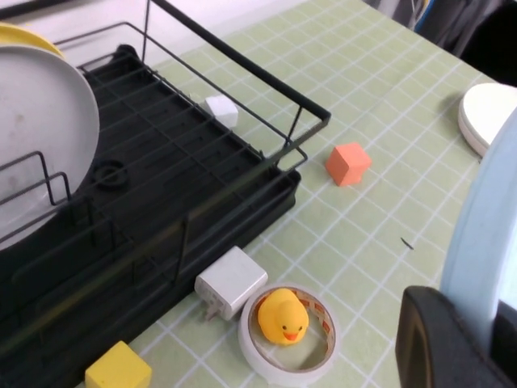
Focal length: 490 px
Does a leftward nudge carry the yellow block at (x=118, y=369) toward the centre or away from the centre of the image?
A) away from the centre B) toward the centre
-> A) away from the centre
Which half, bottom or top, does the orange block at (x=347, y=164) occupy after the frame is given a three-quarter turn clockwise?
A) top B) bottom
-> A) top
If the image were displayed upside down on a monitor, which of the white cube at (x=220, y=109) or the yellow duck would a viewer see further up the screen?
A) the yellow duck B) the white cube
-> A) the yellow duck
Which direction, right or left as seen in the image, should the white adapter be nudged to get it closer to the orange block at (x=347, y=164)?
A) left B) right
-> B) right
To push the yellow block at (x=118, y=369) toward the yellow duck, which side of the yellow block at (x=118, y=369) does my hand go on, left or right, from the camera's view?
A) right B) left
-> B) left
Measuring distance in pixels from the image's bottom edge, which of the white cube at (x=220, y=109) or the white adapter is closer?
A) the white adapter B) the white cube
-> A) the white adapter
